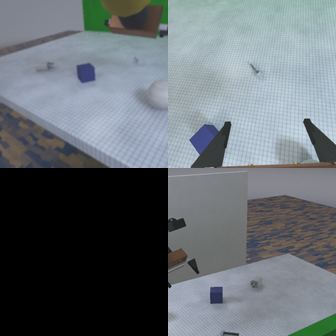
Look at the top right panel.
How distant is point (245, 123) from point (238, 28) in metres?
0.325

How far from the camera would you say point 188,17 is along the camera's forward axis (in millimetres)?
470

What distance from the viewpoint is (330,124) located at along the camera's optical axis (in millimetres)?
222

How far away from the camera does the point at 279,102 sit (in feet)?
0.854

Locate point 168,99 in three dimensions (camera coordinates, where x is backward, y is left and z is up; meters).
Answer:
(-0.320, 0.230, -0.043)

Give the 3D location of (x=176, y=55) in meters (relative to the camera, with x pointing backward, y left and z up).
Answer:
(-0.387, 0.253, 0.095)

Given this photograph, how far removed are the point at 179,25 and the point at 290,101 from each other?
19.98 inches

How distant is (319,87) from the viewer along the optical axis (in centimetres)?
25.7

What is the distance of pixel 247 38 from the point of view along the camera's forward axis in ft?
1.197

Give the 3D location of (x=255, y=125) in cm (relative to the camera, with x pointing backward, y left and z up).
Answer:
(-24.9, -1.1, -9.6)

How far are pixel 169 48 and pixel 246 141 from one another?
409 millimetres

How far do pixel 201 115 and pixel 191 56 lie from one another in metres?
0.206

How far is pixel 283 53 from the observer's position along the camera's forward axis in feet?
1.043

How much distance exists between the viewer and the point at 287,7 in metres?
0.398

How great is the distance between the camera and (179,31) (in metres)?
0.437

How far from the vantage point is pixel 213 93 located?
0.995 feet
